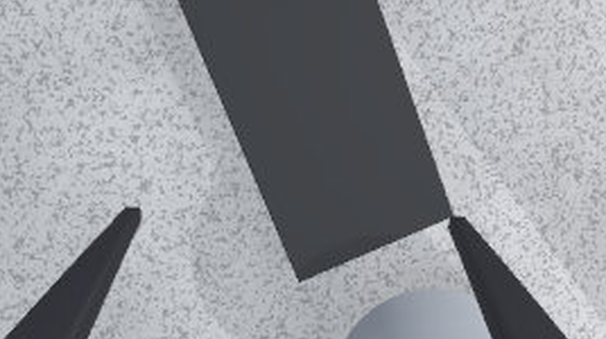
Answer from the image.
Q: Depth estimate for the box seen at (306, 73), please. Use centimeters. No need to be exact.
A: 19 centimeters
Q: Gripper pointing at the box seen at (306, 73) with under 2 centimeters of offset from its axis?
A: yes
